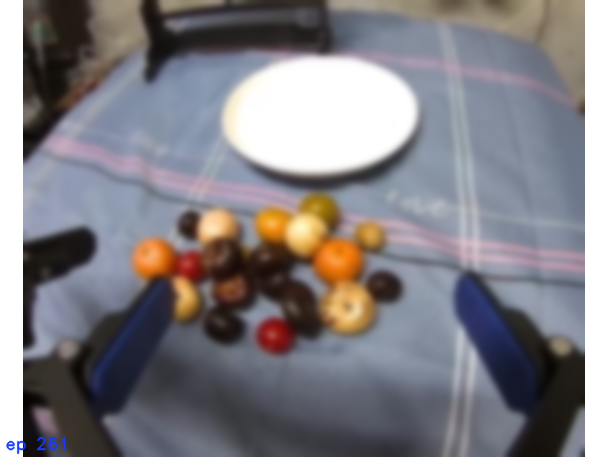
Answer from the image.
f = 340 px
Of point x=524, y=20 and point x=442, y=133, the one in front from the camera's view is point x=442, y=133.
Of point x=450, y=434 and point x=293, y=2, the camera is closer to point x=450, y=434.
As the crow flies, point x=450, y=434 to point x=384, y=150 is 30.7 centimeters.
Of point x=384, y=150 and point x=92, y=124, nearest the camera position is point x=384, y=150.
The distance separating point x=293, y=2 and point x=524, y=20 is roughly 90.3 centimeters.
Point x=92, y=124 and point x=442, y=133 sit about 56.2 centimeters from each other.
